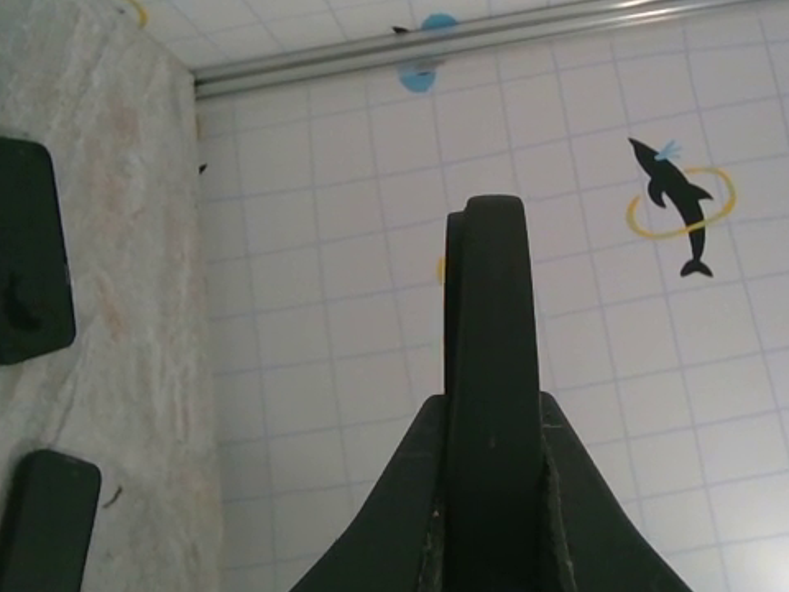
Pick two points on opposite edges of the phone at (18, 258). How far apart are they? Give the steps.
Physical size ≈ 14.8 cm
Opposite edges: (0, 136), (34, 356)
Size in the image = √((34 - 0)² + (356 - 136)²) = 223 px
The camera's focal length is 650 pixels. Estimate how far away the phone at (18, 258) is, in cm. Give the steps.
Depth = focal length × physical size / size in the image = 650 × 14.8 / 223 = 43.1 cm
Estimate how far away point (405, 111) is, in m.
0.82
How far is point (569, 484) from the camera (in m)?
0.07
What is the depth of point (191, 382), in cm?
64.4
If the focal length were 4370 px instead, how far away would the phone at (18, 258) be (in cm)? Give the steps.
Depth = focal length × physical size / size in the image = 4370 × 14.8 / 223 = 290.0 cm
